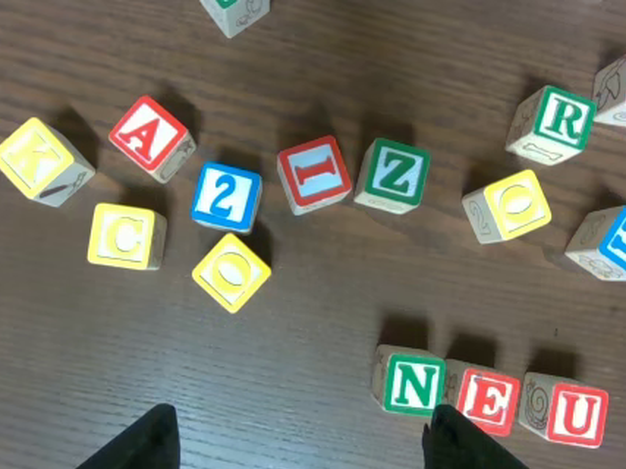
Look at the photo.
Tell me the distance from the viewpoint to the wooden block near [150, 134]. [cm]
=> 23.6
The wooden cube near [550, 131]: how wide? [cm]
=> 3.9
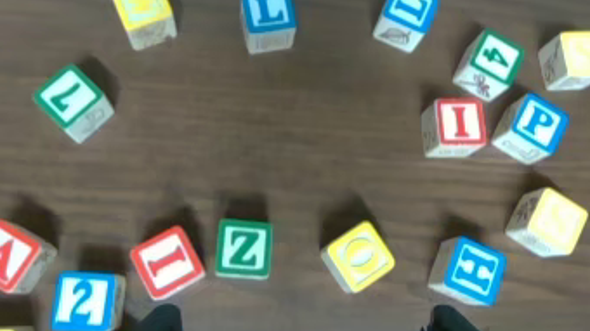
Tell me the distance from the viewpoint to the wooden block near [358, 259]. [cm]
=> 31.5
The wooden block near [358, 259]: how wide? [cm]
=> 3.2
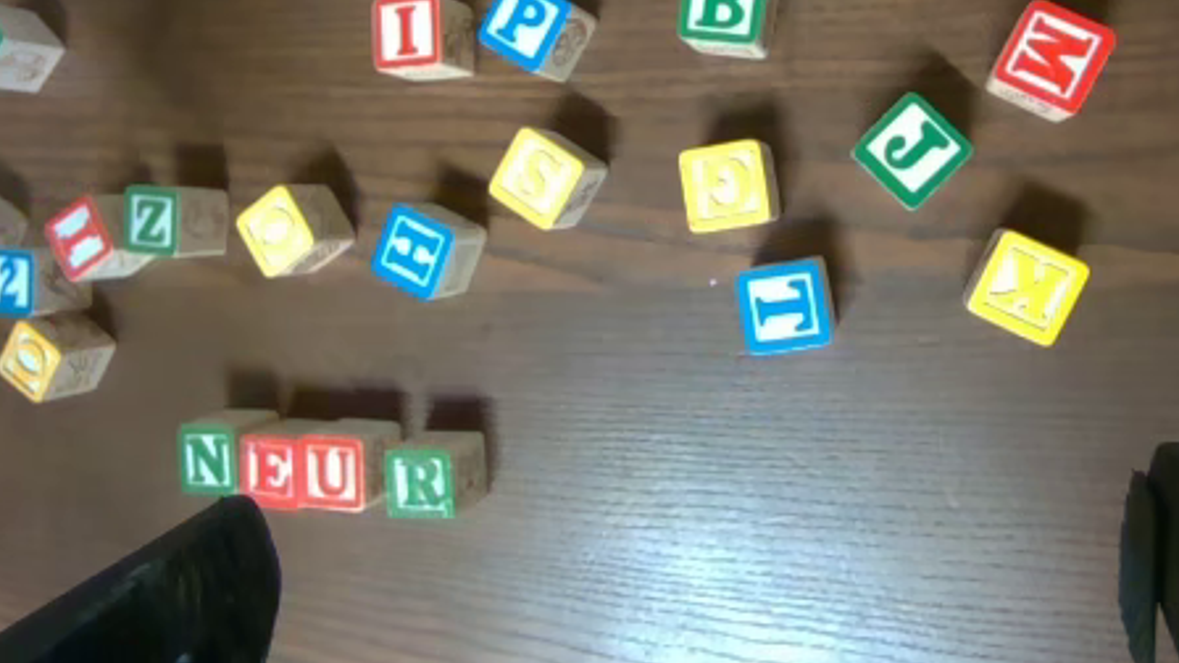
Tell me the distance from the viewpoint to the block near [1030, 277]. [cm]
=> 28.3
The block near [1030, 277]: how wide? [cm]
=> 3.1
